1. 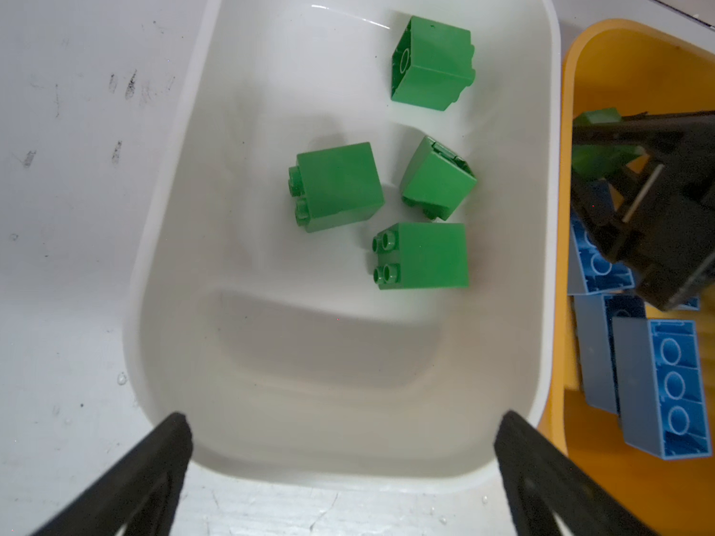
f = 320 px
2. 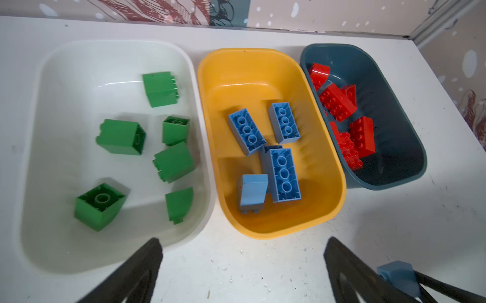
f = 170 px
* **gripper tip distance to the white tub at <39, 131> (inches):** 8.7
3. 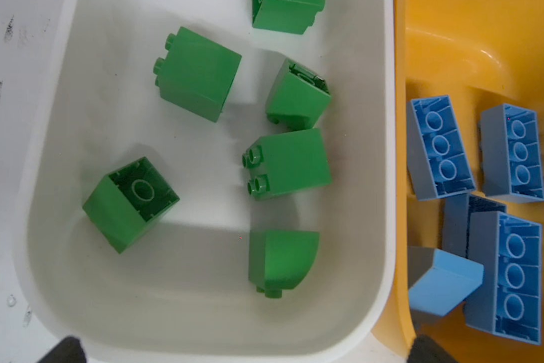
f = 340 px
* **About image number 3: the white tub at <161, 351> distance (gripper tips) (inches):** 2.0
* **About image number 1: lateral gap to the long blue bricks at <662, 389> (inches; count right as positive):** 6.6
